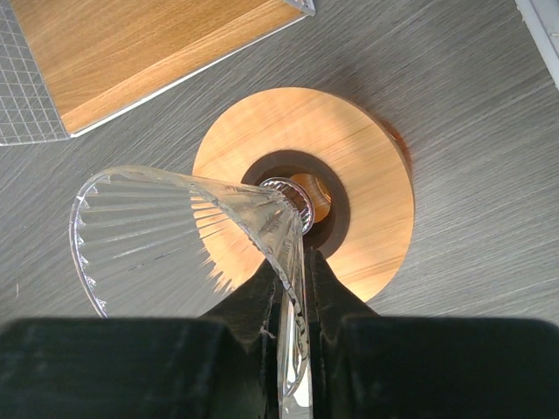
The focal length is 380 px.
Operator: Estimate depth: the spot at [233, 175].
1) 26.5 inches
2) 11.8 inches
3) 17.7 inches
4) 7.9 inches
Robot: 4
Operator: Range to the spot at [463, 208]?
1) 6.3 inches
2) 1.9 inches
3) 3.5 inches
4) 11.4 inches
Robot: 4
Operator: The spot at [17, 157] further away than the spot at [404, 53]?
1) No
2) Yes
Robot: 2
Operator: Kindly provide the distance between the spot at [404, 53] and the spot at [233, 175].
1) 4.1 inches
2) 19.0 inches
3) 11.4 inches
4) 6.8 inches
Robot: 4
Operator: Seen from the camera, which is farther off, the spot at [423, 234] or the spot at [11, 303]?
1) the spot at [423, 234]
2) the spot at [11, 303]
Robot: 2
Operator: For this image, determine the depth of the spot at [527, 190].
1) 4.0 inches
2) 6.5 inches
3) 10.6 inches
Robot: 3
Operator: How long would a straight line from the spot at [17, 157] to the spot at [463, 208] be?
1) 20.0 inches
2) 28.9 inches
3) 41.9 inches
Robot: 1
